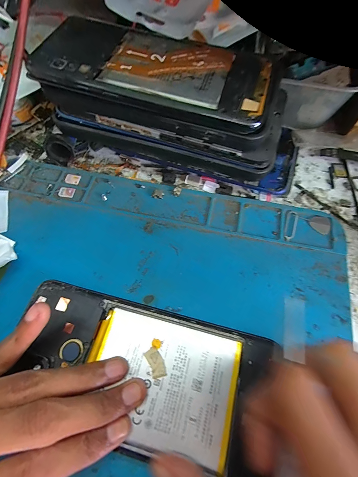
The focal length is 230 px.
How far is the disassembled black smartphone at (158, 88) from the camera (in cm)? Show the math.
Opposite edges: (31, 53), (271, 103)
True span across the line of sight ≈ 16.4 cm
Span in pixels = √((271 − 31)² + (103 − 53)²) = 245 px
Distance = focal length × true span ÷ span in pixels = 230 × 16.4 ÷ 245 = 15.4 cm
